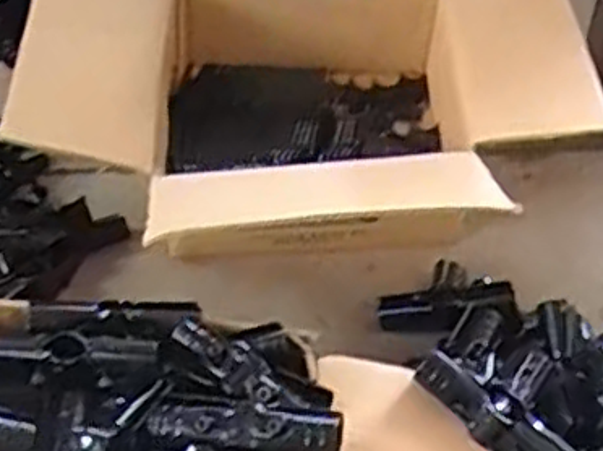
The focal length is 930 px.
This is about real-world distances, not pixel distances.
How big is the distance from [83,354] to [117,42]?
34.4 centimetres

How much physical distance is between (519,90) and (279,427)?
1.832 ft

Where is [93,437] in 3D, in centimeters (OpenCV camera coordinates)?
(-13.8, 14.0, 62.3)

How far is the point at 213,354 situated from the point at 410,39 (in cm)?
54.8

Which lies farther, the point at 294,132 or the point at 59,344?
the point at 294,132

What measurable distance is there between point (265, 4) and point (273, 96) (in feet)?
0.346

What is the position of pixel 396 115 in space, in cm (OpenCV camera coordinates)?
(11.5, -13.3, 113.2)

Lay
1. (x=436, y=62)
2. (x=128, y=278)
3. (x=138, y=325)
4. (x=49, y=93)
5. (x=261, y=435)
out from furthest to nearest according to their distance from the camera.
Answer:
(x=436, y=62) > (x=128, y=278) > (x=49, y=93) > (x=138, y=325) > (x=261, y=435)

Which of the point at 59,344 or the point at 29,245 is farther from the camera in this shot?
the point at 29,245

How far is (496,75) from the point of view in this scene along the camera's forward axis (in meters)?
1.032

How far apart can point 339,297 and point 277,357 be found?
299mm

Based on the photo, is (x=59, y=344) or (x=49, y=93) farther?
(x=49, y=93)

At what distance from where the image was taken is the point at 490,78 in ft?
3.379

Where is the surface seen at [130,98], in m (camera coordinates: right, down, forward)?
(-0.166, -0.124, 0.912)

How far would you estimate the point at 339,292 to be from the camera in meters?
1.011

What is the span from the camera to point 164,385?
2.185ft

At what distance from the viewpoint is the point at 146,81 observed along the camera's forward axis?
918mm

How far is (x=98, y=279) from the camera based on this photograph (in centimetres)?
95.1

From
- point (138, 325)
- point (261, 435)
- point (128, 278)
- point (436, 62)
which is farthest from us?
point (436, 62)

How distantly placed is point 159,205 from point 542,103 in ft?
1.504

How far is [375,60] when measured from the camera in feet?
3.642

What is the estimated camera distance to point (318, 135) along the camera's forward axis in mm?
1112

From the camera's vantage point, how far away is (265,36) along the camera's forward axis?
1.081 m
